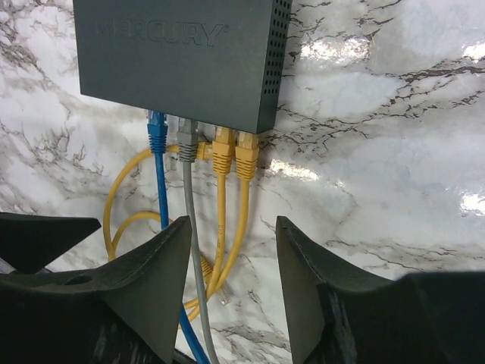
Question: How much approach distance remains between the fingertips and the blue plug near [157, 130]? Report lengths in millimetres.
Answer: 88

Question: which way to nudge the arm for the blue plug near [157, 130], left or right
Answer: left

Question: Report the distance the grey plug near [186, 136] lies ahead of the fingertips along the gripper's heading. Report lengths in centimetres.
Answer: 7.5

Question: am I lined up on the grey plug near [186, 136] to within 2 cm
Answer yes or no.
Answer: no

